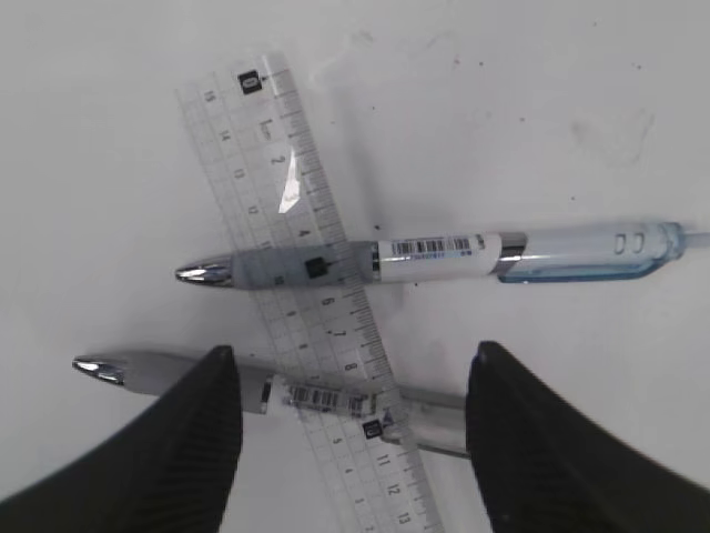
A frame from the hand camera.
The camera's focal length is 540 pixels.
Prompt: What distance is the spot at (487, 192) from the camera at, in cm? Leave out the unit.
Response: 15.5

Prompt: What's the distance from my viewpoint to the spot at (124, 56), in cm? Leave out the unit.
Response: 14.6

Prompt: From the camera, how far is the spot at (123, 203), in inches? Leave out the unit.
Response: 6.0

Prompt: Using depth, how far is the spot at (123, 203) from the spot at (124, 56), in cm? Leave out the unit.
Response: 4.0

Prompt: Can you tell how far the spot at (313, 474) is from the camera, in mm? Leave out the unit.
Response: 171

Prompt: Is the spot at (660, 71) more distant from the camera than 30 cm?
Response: no

